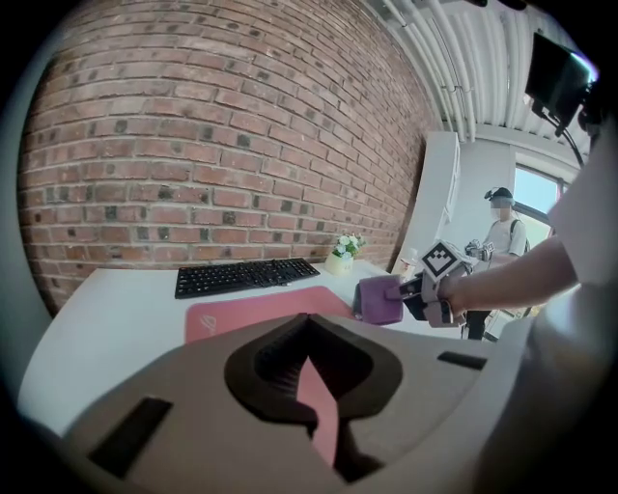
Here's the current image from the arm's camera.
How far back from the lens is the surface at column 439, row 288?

approx. 20.6 centimeters

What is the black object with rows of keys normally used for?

It is used for typing on a computer.

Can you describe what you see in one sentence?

A white desk against a brick wall holds a black keyboard, a pink mat and a small pot of white flowers, while a hand-held gripper on the right holds something purple and a person in a cap stands in the background.

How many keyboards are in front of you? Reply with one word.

One

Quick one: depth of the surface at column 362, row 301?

approx. 35.4 centimeters

